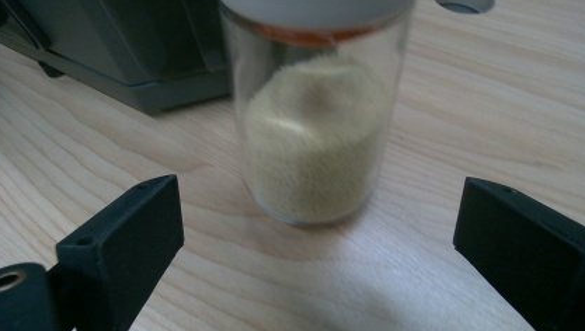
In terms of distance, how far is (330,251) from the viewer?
0.10m

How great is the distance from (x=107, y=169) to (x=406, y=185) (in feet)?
0.40

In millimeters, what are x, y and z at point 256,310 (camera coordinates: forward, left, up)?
(95, 11, -45)

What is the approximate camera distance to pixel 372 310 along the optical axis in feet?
0.31

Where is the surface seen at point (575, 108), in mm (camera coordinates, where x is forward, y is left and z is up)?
(143, -133, 27)

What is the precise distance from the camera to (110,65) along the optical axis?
0.12 meters

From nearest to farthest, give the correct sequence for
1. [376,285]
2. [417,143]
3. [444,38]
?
[376,285]
[417,143]
[444,38]

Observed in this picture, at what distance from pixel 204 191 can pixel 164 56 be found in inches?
2.19

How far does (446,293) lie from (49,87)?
205 millimetres

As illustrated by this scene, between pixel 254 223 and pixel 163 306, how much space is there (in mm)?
39

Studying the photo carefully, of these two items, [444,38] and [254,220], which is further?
[444,38]

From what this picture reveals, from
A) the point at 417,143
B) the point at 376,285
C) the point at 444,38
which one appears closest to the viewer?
the point at 376,285

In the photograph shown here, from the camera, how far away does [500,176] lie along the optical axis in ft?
0.40

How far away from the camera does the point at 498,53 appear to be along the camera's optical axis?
6.72 inches

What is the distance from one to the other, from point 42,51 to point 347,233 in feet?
0.54

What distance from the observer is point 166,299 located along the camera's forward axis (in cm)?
9.7

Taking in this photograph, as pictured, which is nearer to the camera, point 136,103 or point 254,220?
point 254,220

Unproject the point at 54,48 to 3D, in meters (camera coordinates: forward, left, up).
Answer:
(0.140, 0.111, 0.054)

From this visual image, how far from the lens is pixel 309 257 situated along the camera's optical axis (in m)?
0.10

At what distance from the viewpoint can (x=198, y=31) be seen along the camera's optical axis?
11.5 centimetres

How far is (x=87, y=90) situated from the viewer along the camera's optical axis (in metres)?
0.15

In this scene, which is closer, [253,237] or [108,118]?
[253,237]
